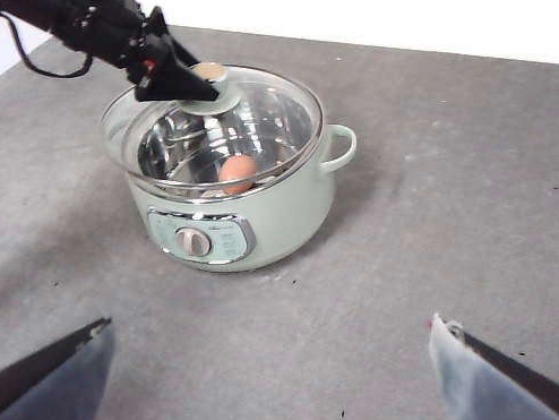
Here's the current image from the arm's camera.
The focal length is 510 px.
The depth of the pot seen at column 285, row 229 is 21.6 inches.
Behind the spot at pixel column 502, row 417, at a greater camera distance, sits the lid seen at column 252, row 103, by 20.6 inches.
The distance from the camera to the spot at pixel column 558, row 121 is 27.7 inches.
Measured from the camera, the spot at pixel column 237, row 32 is 39.7 inches away.
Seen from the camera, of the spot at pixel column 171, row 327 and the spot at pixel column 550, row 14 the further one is the spot at pixel column 550, row 14.
